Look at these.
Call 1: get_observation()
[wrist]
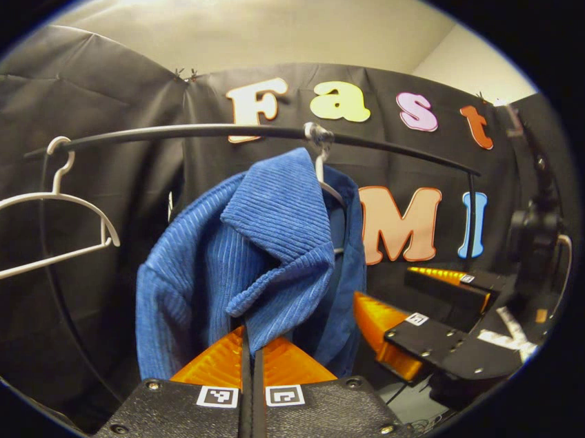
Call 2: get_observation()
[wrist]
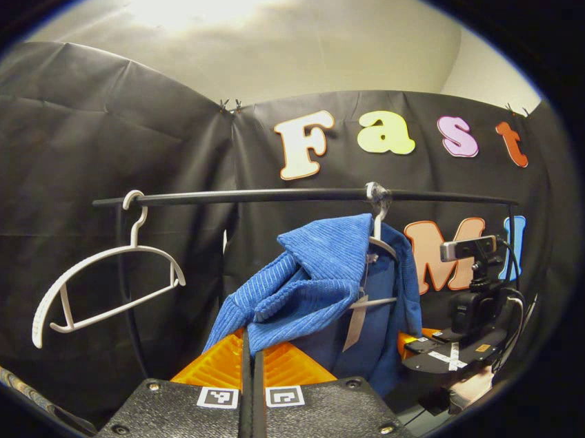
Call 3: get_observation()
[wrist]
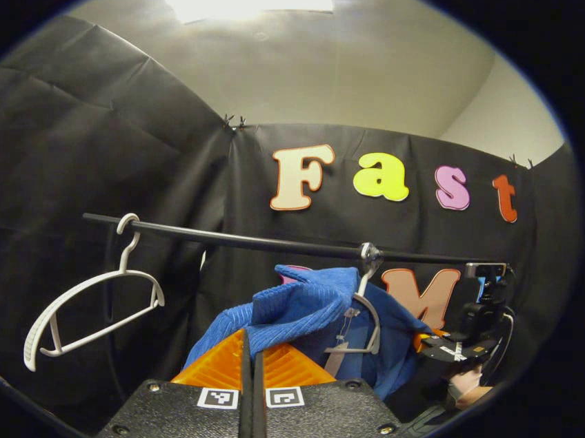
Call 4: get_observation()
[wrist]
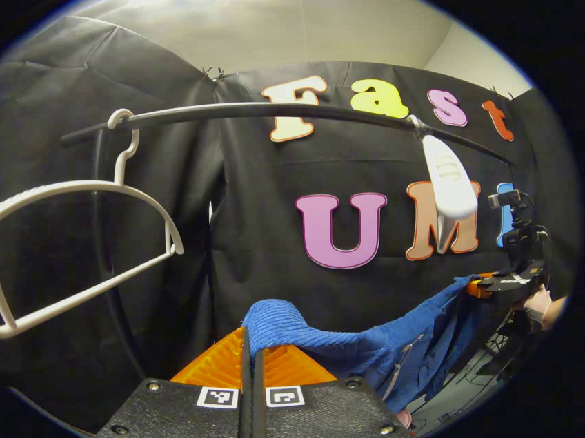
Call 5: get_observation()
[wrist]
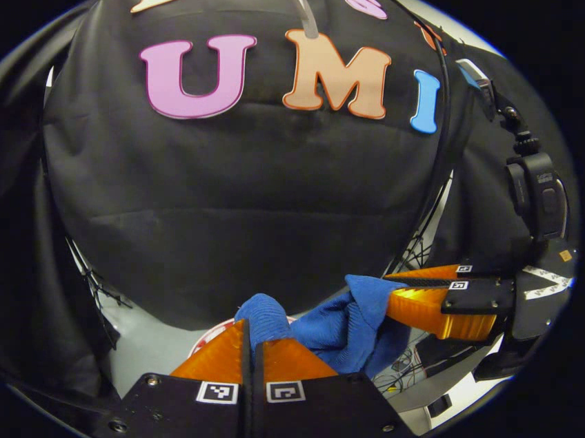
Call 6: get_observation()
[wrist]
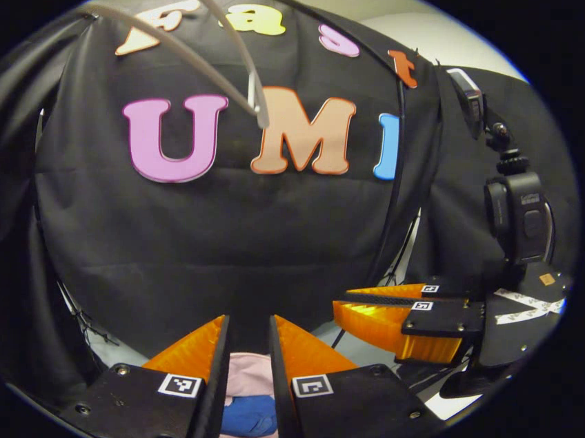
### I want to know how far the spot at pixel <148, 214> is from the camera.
50.9 cm

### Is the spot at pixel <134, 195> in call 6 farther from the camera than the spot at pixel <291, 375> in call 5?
Yes

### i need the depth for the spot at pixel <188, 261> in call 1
11.8 cm

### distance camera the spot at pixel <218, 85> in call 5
41.5 cm

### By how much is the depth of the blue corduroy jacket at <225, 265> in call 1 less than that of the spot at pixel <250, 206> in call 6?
49.2 cm

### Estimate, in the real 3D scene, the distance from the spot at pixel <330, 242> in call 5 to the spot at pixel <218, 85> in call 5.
63.2 cm

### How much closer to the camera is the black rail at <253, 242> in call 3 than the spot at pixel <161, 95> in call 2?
30.5 cm

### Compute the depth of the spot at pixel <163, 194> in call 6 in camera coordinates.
51.4 cm

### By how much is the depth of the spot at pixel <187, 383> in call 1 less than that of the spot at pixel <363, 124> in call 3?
94.2 cm

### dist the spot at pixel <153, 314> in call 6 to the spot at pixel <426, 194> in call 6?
114.7 cm

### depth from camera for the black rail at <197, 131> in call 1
21.7 cm

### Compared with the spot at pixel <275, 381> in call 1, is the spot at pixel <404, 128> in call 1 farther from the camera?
Yes

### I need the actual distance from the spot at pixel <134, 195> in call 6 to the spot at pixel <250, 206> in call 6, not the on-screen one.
33.7 cm

